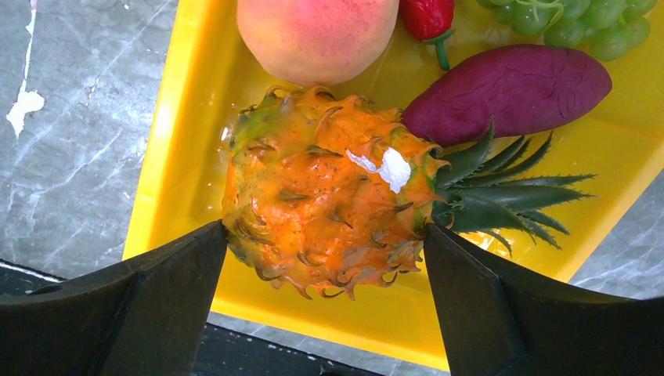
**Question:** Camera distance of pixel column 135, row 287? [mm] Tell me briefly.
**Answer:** 82 mm, roughly.

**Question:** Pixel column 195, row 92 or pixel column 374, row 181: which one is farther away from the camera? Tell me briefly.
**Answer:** Looks like pixel column 195, row 92.

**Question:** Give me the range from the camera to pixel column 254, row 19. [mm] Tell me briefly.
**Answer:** 137 mm, roughly.

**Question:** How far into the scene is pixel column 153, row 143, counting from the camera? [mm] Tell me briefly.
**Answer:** Maybe 155 mm.

